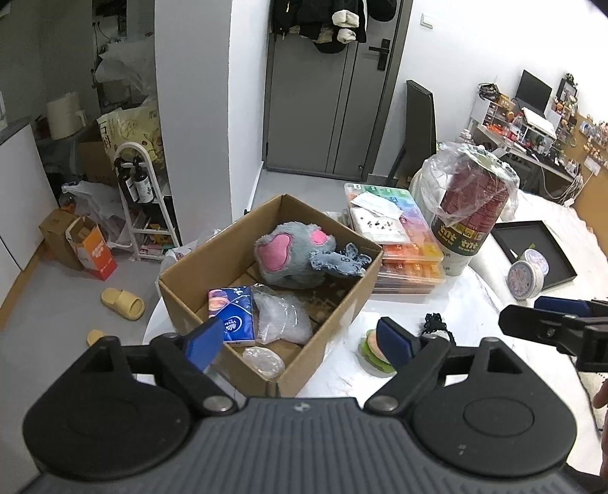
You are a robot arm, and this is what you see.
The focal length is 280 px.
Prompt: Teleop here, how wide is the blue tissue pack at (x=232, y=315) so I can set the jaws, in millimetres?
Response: 50 mm or so.

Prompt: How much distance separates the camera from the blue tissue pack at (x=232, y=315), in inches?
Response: The depth is 12.0 in.

